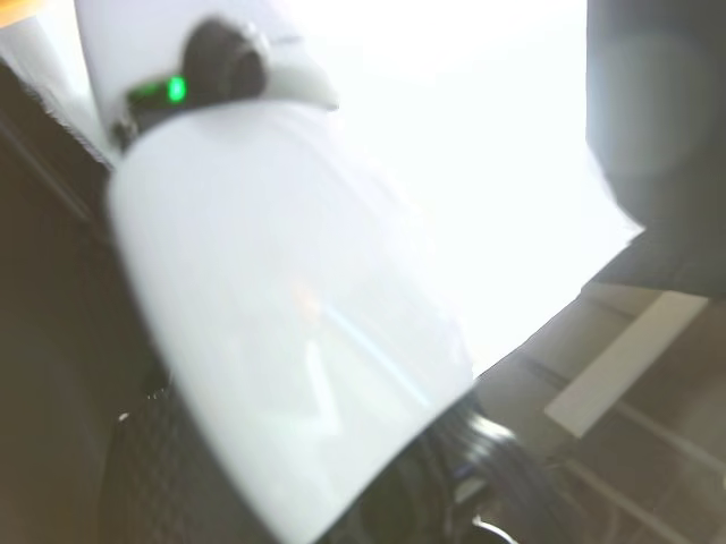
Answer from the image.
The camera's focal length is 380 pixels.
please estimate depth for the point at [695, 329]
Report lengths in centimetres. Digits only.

198.2

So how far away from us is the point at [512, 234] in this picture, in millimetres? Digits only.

564

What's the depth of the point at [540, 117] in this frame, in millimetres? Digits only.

484

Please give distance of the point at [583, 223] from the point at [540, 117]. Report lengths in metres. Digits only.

0.223

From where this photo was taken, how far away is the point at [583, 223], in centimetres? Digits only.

62.5

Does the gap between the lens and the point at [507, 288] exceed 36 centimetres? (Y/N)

Y.

